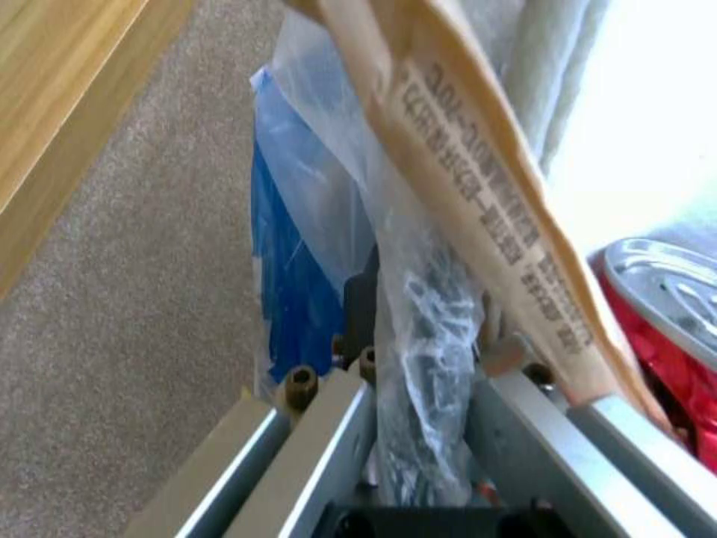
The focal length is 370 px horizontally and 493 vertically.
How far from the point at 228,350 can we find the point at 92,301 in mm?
143

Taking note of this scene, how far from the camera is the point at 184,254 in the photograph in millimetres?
414

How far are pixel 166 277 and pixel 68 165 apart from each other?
11.9 centimetres

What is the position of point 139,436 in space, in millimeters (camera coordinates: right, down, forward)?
(-228, 129, 378)

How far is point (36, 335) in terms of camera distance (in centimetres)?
35.1

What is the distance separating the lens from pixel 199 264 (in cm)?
42.1

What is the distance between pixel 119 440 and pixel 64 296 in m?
0.123

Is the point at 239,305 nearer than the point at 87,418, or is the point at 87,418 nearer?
the point at 87,418

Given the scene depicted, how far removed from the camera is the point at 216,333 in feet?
1.395

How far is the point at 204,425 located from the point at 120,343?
110 millimetres

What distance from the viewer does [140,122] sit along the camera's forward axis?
408 millimetres

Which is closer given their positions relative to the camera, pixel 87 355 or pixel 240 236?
pixel 87 355

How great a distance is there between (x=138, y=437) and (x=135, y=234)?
16.3cm

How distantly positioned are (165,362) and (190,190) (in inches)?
5.87

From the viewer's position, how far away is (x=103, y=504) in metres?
0.360

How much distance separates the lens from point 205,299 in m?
0.422

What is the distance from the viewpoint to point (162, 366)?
0.394 m

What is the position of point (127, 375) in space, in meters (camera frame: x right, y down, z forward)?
(-0.241, 0.081, 0.379)

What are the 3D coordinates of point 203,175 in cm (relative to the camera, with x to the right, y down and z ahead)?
(-18.2, -8.7, 43.2)

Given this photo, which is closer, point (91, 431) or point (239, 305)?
point (91, 431)

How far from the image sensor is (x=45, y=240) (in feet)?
1.185
